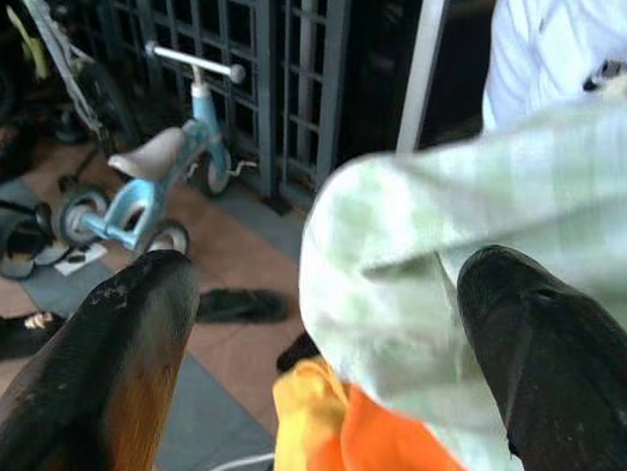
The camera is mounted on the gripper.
Prompt: Is the spot at <269, 295> or is the spot at <321, 239> the farther one from the camera?
A) the spot at <269, 295>
B) the spot at <321, 239>
Response: A)

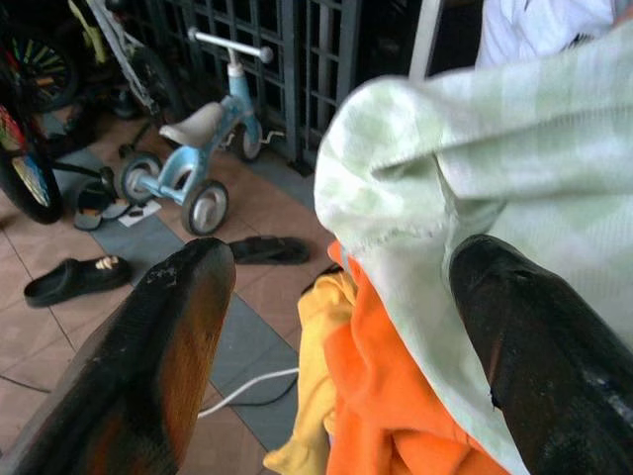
Prompt: Is the spot at <311, 428> or is the spot at <163, 194> the farther one from the camera?
A) the spot at <311, 428>
B) the spot at <163, 194>
Response: B)

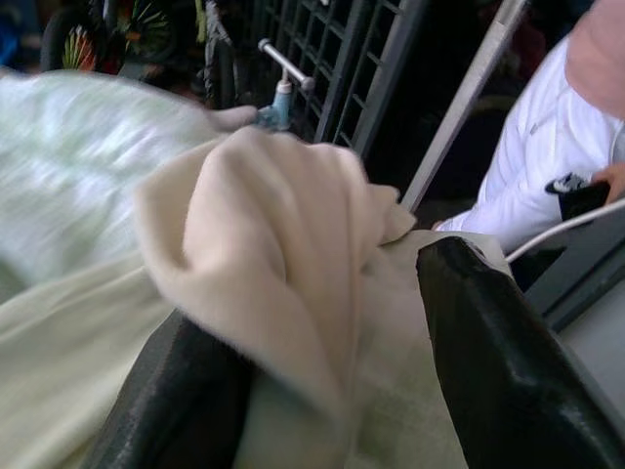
Prompt: Is the spot at <448, 145> or is the spot at <268, 362> the farther one from the camera?
A) the spot at <268, 362>
B) the spot at <448, 145>
Response: B)

